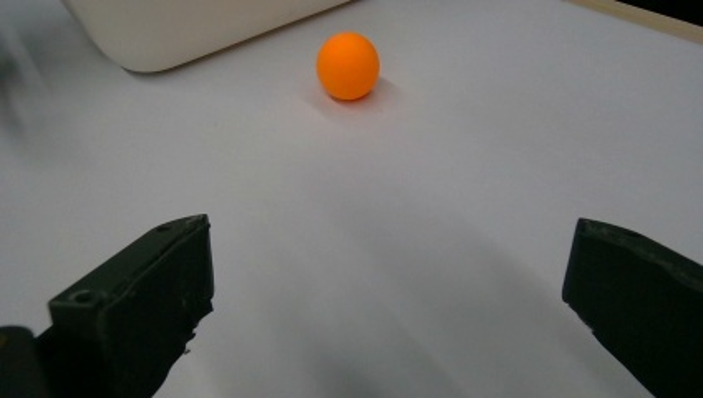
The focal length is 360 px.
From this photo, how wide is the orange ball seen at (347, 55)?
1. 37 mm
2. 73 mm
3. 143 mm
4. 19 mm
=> 1.
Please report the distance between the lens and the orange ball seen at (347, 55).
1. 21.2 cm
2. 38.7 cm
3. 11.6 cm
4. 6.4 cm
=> 1.
